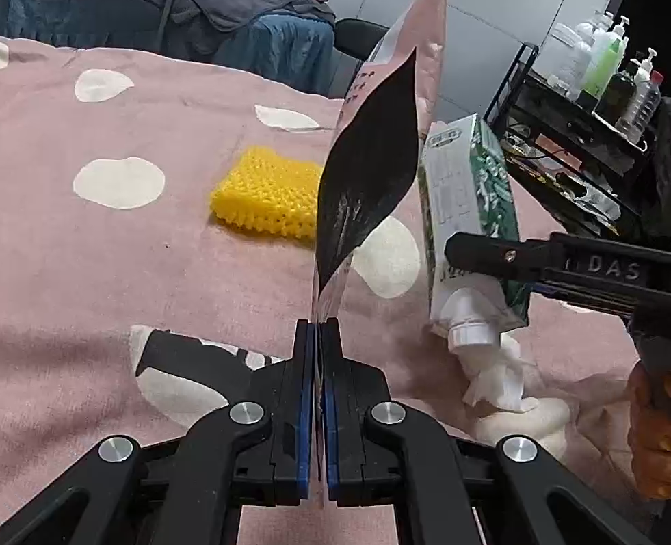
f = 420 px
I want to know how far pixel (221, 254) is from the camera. ~243 millimeters
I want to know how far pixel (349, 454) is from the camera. ~75 millimeters
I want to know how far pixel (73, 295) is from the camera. ~187 millimeters
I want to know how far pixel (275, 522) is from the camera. ~139 millimeters
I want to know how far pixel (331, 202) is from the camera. ~112 millimeters
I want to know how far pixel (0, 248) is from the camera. ~189 millimeters
